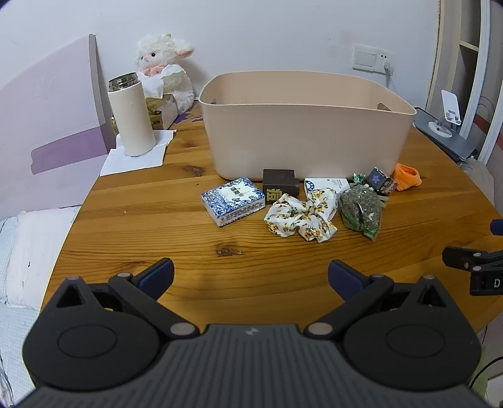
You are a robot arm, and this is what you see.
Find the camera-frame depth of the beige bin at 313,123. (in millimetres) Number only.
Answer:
256
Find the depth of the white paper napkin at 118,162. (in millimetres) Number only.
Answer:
391
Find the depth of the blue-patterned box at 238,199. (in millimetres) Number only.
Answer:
274
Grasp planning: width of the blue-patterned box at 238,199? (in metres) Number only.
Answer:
0.067
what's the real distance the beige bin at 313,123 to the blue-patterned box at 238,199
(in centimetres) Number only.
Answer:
12.4
